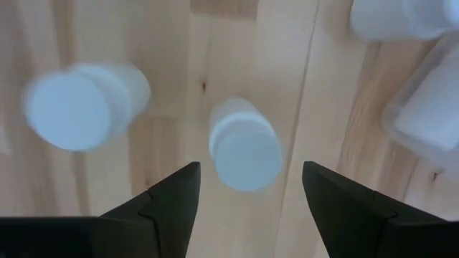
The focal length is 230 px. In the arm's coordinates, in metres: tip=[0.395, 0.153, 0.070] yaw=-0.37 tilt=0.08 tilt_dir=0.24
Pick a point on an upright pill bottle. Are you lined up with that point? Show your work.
Upright pill bottle: pixel (244, 146)
Going straight down, the gripper lands at: (250, 161)
Error right in the picture: about -0.003 m
Error up in the picture: about 0.007 m
Picture right, in the arm's axes = (cos(yaw), sin(yaw)) = (cos(-0.37), sin(-0.37)) = (0.932, -0.362)
Picture up, in the arm's axes = (-sin(yaw), cos(yaw)) = (0.362, 0.932)
Move = error right * picture right + error up * picture up = -0.003 * (0.932, -0.362) + 0.007 * (0.362, 0.932) = (0.000, 0.008) m
New position = tip + move = (0.395, 0.153) + (0.000, 0.008) = (0.395, 0.161) m
Distance to move = sqrt(0.000^2 + 0.008^2) = 0.008 m
Lined up (within 0.02 m)? 0.008 < 0.02, so yes
